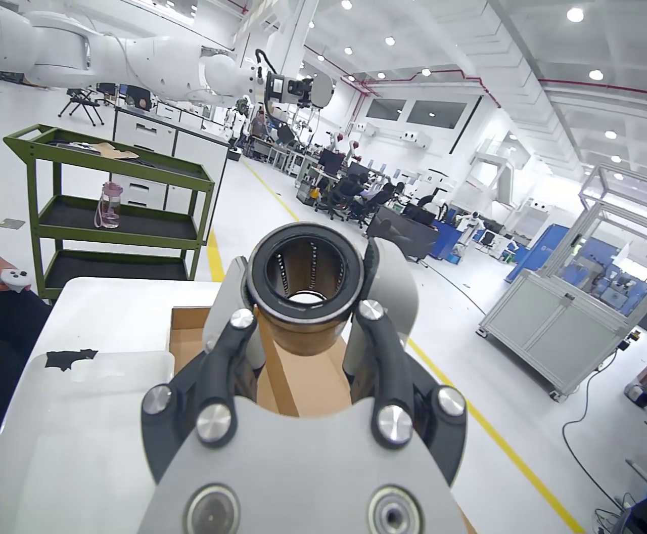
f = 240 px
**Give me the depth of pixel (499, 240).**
5.27 m.

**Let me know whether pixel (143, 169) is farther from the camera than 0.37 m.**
Yes.

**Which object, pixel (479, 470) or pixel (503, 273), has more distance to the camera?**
Pixel (503, 273).

